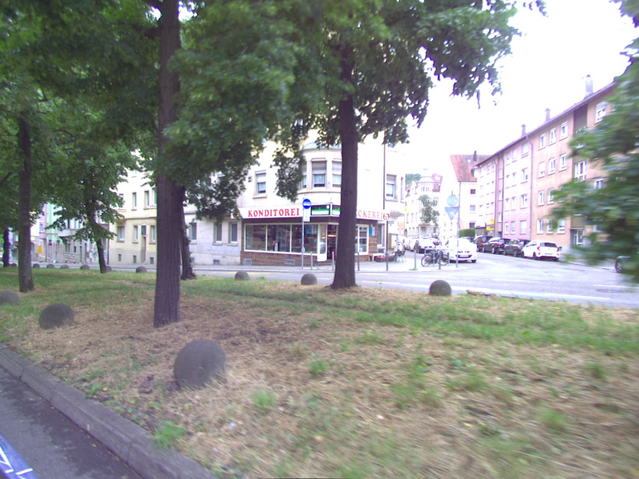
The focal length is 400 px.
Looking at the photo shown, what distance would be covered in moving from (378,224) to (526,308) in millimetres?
20740

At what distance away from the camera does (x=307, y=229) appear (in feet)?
78.3

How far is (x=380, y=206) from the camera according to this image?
27156mm

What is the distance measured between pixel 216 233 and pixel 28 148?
20.6m

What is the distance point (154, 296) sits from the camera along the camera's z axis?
894 cm

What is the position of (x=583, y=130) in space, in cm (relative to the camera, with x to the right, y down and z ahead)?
(237, -95, 365)

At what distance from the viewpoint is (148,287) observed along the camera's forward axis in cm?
1151

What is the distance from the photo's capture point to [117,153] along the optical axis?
55.4ft

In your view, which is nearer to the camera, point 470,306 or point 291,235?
point 470,306

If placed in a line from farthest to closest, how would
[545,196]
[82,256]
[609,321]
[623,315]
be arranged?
[82,256] → [545,196] → [623,315] → [609,321]

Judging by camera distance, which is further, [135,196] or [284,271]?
[135,196]

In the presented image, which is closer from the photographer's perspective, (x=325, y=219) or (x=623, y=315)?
(x=623, y=315)

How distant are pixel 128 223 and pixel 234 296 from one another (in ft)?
121

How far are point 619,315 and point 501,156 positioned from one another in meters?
48.7

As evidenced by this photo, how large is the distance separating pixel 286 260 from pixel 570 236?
25347 millimetres

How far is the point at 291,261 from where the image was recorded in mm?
24631

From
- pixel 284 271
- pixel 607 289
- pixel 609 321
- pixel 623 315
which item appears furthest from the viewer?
pixel 284 271

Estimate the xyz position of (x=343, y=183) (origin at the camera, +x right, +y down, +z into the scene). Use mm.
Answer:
(564, -1301, 9459)

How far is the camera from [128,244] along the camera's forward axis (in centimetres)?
4066

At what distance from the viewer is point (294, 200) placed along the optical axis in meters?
7.00

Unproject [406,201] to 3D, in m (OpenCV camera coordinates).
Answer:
(6.88, -2.95, 31.79)

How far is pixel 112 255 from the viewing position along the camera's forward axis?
142ft

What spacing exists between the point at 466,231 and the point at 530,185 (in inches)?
878
